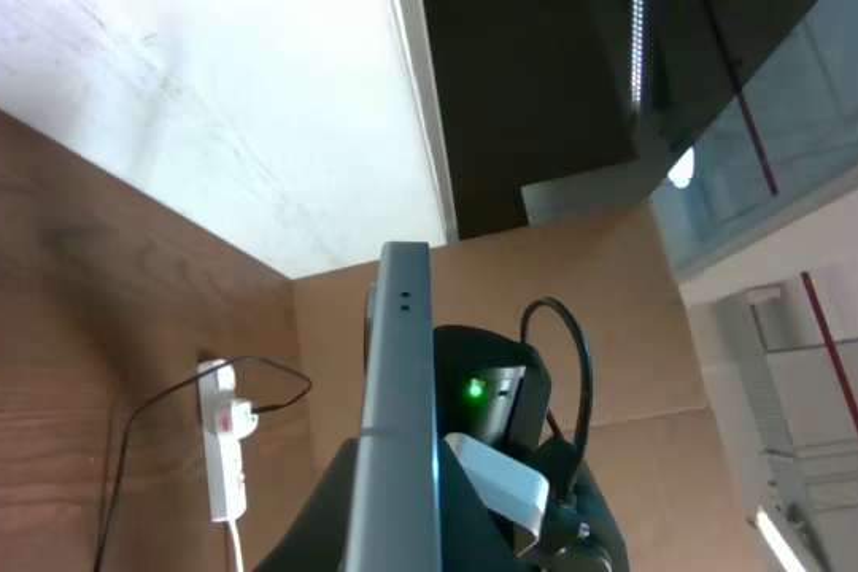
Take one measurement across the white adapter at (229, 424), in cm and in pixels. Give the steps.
True size ≈ 19.6 cm
Opposite edges: (224, 368), (238, 516)
Apparent size = √((238 − 224)² + (516 − 368)²) = 149 px
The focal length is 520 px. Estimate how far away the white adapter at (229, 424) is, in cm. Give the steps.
Depth = focal length × true size / apparent size = 520 × 19.6 / 149 = 68.4 cm
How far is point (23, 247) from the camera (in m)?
0.45
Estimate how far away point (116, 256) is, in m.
0.57
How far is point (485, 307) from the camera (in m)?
1.03
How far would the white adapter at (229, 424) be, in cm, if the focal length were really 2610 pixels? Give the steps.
Depth = focal length × true size / apparent size = 2610 × 19.6 / 149 = 343.3 cm
